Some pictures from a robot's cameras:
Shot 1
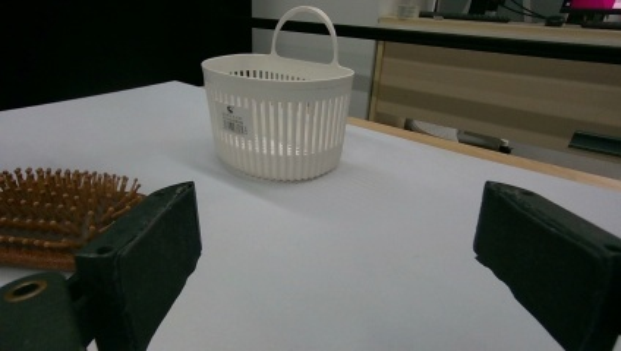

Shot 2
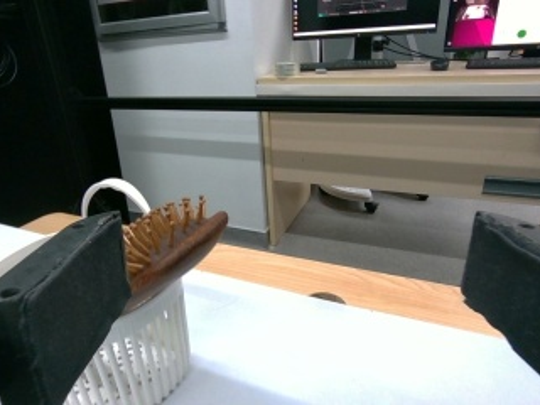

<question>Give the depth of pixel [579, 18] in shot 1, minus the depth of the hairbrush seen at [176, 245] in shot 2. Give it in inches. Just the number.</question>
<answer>41.5</answer>
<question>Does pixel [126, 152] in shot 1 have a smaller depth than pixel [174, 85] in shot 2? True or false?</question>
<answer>True</answer>
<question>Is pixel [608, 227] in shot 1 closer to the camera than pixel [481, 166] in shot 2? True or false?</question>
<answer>True</answer>
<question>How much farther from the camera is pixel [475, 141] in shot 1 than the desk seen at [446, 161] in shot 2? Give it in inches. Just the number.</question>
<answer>26.4</answer>
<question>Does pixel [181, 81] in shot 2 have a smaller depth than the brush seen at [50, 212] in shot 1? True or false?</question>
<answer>False</answer>
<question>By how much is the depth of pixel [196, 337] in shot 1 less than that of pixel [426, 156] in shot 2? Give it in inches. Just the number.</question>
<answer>43.6</answer>
